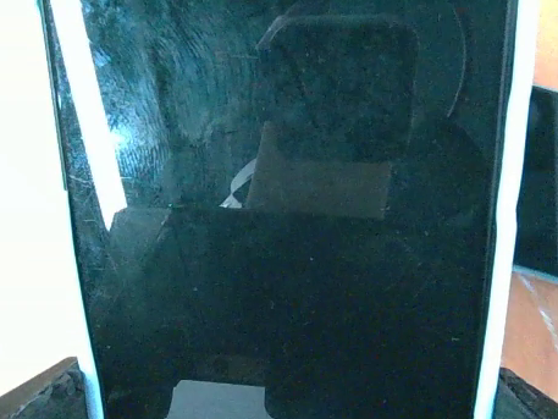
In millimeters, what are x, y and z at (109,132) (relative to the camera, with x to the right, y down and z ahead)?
(-26, -12, 74)

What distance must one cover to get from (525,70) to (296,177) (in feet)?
0.121

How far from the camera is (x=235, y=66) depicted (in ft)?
0.231

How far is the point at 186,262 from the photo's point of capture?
76 millimetres

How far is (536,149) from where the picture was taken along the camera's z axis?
184 mm

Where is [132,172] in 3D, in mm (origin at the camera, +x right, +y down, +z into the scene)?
(-23, -6, 74)

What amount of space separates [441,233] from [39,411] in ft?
0.209

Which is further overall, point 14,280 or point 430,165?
point 14,280

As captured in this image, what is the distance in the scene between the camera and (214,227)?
7.5cm

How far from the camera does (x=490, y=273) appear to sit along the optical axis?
0.243 ft

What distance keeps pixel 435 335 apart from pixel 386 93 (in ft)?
0.127

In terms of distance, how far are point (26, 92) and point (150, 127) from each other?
0.158m

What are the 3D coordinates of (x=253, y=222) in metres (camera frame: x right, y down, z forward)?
(-0.004, 0.002, 0.074)

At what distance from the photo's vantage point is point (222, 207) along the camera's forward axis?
7.4cm

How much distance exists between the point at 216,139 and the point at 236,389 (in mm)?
42

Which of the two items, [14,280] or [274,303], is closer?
[274,303]

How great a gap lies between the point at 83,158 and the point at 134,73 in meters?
0.016

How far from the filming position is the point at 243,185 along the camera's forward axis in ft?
0.240

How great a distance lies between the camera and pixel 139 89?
7.2 cm

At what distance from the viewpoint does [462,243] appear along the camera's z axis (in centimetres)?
7.3
